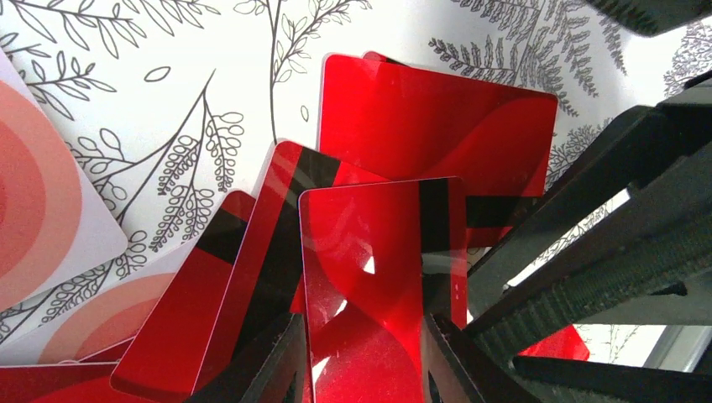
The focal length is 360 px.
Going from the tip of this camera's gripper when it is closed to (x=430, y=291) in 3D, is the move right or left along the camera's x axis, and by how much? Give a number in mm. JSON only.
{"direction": "right", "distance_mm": 21}

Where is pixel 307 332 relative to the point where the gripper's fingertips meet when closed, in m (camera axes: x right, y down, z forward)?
(-0.016, 0.002, 0.004)

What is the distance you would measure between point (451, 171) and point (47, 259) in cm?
10.4

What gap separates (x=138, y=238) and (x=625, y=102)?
175 millimetres

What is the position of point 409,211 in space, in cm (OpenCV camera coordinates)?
(1.5, 0.3, 10.7)

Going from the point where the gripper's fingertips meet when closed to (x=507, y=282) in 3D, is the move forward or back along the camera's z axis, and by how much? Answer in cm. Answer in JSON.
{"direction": "forward", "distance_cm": 2.2}

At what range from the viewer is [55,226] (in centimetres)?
7.4

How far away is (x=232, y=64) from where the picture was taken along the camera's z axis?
0.084m

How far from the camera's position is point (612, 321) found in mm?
112

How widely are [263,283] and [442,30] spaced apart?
0.086 m

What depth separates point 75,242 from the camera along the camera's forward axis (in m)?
0.076

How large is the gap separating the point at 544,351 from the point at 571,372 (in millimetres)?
74

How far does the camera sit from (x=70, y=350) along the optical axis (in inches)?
3.17

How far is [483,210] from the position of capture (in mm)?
122

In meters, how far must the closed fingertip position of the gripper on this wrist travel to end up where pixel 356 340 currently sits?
0.012

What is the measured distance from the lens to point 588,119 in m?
0.137

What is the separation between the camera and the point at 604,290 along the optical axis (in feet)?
0.221

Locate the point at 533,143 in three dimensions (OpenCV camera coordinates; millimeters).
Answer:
(61, -20, 126)

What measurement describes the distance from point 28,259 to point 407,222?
8.9 cm

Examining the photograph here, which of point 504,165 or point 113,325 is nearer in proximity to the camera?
point 113,325

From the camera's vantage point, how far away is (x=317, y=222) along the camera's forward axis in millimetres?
97

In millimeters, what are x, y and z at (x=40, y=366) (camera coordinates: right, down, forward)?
(-69, 36, 78)

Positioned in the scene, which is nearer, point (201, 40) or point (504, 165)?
point (201, 40)

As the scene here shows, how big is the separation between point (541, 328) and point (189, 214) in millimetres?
84

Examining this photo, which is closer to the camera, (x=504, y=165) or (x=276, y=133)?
(x=276, y=133)
